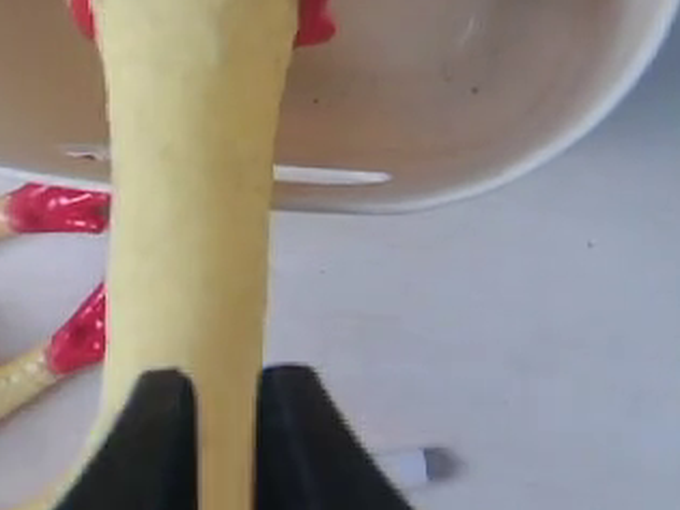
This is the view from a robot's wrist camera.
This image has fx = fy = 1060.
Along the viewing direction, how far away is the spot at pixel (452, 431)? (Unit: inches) 13 in.
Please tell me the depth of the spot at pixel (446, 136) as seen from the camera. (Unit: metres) 0.33 m.
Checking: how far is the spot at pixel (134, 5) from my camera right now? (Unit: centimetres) 18 cm.
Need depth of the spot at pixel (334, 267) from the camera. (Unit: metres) 0.34 m.
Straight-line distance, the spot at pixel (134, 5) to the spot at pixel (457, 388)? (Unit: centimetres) 19 cm.
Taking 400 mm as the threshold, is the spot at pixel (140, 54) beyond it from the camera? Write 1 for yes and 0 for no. 0
